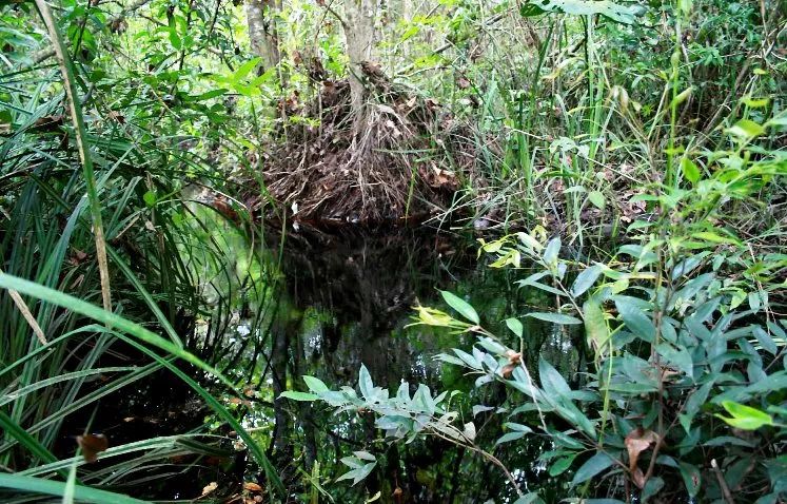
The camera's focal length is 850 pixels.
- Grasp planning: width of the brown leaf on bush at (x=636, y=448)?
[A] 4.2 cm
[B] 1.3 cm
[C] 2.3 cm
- [A]
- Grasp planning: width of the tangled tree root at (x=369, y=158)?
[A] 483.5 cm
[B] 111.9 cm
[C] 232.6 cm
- [B]
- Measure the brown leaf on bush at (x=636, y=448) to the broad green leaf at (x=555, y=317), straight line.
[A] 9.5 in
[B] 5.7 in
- [A]
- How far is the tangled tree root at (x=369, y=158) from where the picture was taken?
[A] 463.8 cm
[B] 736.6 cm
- [A]
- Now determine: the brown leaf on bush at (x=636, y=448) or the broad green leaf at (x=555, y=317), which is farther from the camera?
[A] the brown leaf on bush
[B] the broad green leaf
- [B]
